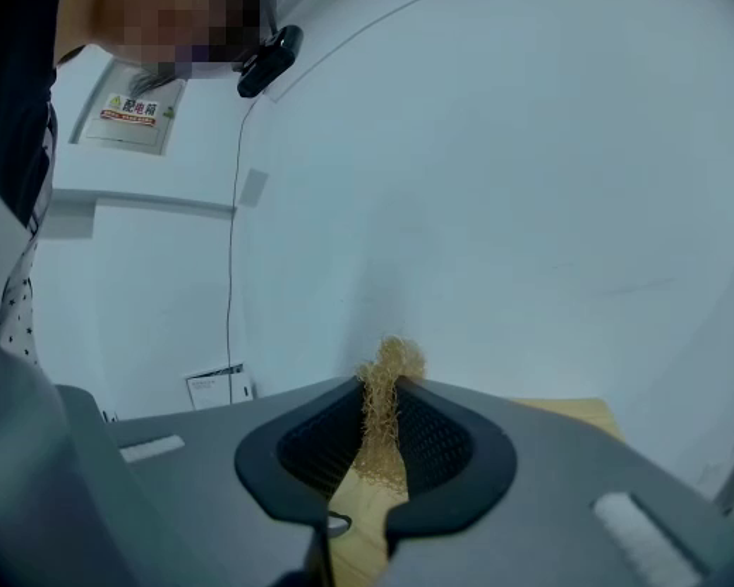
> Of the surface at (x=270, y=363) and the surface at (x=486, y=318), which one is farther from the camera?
The surface at (x=270, y=363).
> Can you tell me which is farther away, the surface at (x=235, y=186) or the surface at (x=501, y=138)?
The surface at (x=235, y=186).
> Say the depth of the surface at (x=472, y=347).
493 mm.
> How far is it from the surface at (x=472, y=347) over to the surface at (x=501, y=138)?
518 mm.
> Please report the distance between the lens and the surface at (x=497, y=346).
456 mm.
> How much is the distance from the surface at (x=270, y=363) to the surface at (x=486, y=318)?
1045 mm.
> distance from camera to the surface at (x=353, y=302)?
694 mm.
